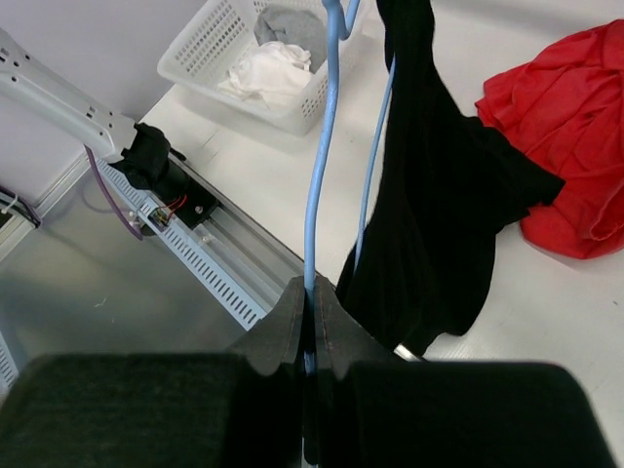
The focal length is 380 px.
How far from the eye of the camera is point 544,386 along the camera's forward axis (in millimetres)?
32

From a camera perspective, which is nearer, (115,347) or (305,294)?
(305,294)

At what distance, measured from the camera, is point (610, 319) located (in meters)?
0.418

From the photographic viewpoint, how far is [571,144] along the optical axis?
477 mm

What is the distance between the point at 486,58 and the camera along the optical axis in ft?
1.987

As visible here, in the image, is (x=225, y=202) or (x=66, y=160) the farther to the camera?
(x=66, y=160)

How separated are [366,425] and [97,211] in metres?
0.857

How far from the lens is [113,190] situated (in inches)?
30.43

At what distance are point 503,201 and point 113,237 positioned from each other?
0.664 meters

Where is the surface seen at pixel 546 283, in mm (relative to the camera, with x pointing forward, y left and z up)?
(452, -279, -53)

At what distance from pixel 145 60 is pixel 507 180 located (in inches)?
30.18

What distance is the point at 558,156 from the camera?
0.482m

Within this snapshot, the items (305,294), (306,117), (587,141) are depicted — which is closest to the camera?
(305,294)

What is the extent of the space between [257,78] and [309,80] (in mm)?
89

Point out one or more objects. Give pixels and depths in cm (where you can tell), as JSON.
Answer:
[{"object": "blue hanger", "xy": [316, 185]}, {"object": "white basket", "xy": [210, 49], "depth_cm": 76.6}]

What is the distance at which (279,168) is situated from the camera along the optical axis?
0.652 metres

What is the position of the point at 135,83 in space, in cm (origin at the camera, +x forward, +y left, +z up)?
(82.8, 39.1, 34.2)

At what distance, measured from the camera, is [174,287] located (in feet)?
2.054
